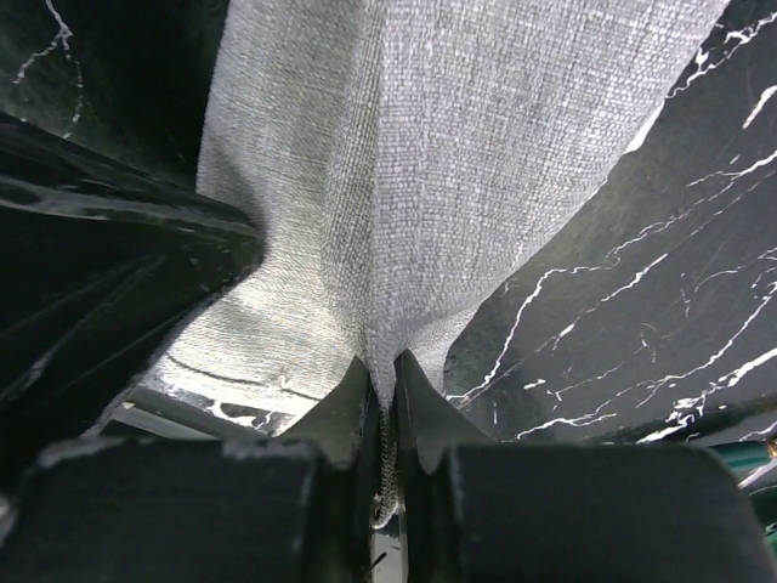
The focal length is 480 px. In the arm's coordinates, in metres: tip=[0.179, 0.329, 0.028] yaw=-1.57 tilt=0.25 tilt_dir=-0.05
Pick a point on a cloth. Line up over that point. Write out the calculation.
Cloth: at (408, 145)
Spot straight below the gripper: (387, 318)
Gap right in the picture ≈ 0.006 m
Gap up in the picture ≈ 0.070 m
Picture right, in the arm's axes = (cos(yaw), sin(yaw)) = (cos(-1.57), sin(-1.57)) = (0.001, -1.000)
Picture up, in the arm's axes = (-sin(yaw), cos(yaw)) = (1.000, 0.001)
Move = gap right × picture right + gap up × picture up = 0.006 × (0.001, -1.000) + 0.070 × (1.000, 0.001) = (0.070, -0.006) m
New position = tip + move = (0.179, 0.329) + (0.070, -0.006) = (0.249, 0.323) m
Length of the move = √(0.070² + (-0.006)²) = 0.070 m
Lined up before moving (within 0.02 m)? 0.070 ≥ 0.02, so no
